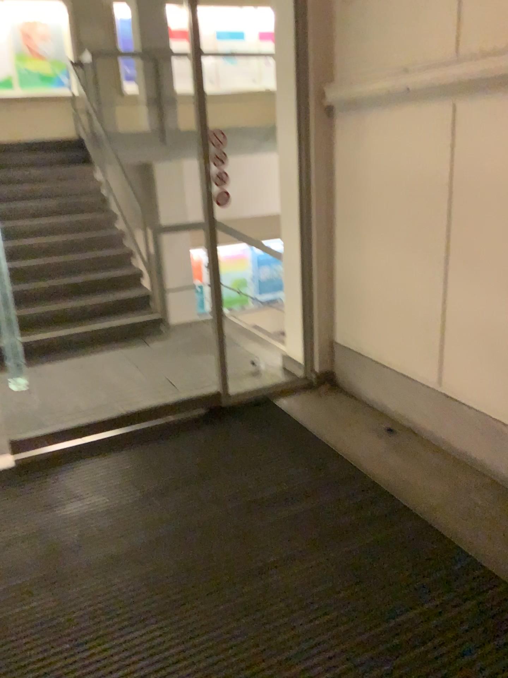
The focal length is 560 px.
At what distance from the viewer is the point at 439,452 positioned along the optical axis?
2.92 meters

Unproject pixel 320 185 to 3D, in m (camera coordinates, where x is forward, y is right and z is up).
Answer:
(3.42, 0.41, 0.89)

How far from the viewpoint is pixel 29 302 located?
4922 mm

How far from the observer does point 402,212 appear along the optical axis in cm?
289

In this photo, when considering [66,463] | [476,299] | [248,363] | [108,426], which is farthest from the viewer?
[248,363]

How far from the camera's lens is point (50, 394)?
3830mm

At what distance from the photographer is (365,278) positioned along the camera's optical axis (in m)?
3.30

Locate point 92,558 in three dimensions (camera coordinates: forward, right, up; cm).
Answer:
(231, -66, -93)

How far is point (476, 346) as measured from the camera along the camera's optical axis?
2.61m

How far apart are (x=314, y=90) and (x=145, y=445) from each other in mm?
2259

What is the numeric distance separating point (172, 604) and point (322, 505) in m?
0.82

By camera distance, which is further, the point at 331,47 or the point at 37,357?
the point at 37,357

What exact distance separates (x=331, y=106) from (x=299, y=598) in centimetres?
261

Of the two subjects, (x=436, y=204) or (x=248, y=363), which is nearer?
(x=436, y=204)

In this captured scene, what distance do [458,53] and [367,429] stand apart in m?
1.93

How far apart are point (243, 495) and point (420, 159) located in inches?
71.5

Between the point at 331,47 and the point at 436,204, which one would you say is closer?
the point at 436,204

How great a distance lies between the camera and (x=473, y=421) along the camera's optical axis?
2.71 metres

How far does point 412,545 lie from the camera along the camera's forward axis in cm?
225

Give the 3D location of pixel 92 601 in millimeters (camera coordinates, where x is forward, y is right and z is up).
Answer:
(2074, -591, -994)

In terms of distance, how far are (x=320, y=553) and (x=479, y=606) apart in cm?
60

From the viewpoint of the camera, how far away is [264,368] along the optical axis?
410cm

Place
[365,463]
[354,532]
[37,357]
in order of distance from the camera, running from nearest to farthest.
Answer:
[354,532] → [365,463] → [37,357]
